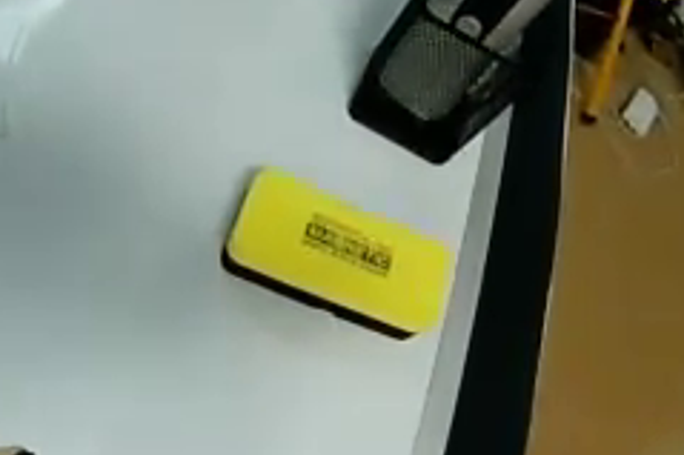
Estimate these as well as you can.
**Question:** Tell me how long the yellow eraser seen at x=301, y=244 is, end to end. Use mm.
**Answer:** 111

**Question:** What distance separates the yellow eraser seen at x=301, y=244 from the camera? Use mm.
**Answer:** 287

